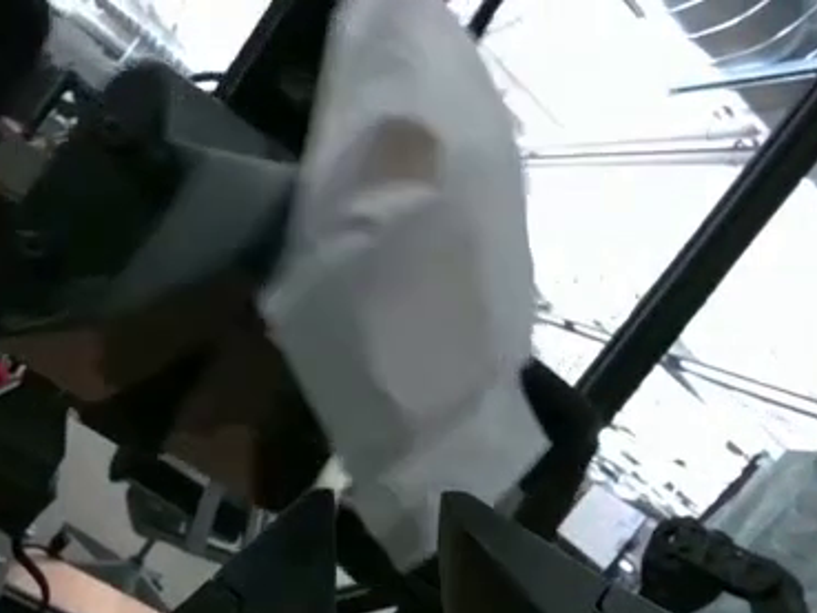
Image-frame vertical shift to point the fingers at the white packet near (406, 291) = up
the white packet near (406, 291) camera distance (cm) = 7.2
